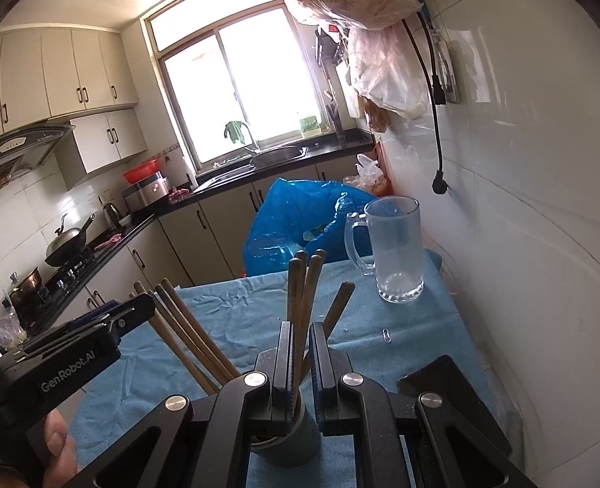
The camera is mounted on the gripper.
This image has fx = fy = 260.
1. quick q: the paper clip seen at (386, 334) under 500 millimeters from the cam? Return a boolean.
true
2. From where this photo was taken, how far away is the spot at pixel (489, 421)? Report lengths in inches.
6.3 inches
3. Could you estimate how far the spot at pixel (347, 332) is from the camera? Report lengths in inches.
14.1 inches
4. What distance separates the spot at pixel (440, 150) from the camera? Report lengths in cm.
46.5 centimeters
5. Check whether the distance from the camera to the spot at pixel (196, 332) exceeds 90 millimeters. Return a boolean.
true
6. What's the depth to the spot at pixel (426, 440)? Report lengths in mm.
48 millimeters
